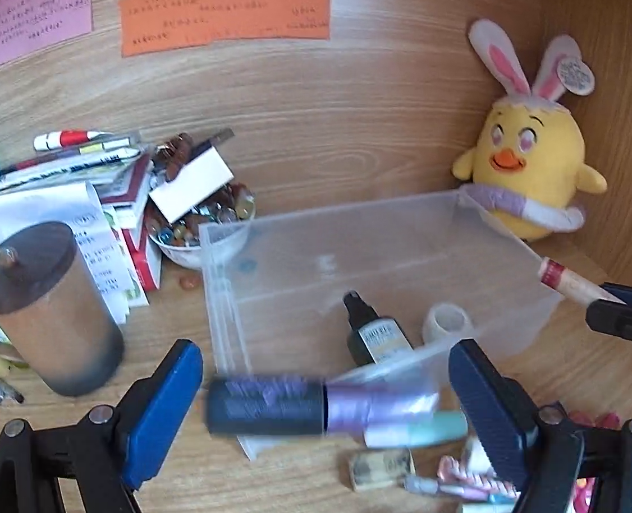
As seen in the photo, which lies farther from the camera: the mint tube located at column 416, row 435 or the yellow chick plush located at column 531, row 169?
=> the yellow chick plush
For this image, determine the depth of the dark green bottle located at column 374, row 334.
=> 8.9 inches
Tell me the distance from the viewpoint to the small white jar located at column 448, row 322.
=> 10.3 inches
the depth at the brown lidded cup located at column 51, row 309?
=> 6.6 inches
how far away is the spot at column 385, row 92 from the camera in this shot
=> 14.1 inches
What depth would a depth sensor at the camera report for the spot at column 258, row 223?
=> 10.8 inches
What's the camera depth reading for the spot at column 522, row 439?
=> 2.4 inches
